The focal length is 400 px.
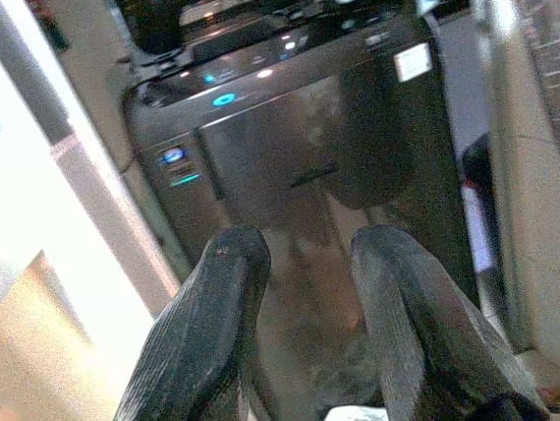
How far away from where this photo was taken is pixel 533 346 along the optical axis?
89.3cm

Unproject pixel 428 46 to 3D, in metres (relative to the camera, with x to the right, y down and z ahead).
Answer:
(0.231, -0.255, 0.616)

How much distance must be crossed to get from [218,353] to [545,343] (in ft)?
3.36

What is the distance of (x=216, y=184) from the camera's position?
0.63m

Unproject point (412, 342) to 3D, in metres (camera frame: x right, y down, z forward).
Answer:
(0.022, 0.022, 0.067)

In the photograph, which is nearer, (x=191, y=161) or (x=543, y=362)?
(x=191, y=161)

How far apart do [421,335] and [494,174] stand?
83.4 cm

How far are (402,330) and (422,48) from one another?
64.4 cm

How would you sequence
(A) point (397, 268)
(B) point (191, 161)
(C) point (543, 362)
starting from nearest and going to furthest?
(A) point (397, 268) → (B) point (191, 161) → (C) point (543, 362)

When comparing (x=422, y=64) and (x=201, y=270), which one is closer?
(x=201, y=270)

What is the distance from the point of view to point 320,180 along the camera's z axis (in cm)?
66.9

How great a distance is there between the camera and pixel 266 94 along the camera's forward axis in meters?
0.61

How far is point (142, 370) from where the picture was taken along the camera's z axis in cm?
6.1

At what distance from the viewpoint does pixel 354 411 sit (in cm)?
78.3

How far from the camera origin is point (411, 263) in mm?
72

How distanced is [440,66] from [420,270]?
659 mm

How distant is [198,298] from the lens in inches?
2.70

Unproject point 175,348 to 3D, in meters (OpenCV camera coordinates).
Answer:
(-0.016, 0.021, 0.061)

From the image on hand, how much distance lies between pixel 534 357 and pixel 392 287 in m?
1.03

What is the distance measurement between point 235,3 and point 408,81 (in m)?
0.44

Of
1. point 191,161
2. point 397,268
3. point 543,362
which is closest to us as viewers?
point 397,268

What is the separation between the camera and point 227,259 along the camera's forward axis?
7.8 centimetres

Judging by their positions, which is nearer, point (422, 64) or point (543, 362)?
point (422, 64)
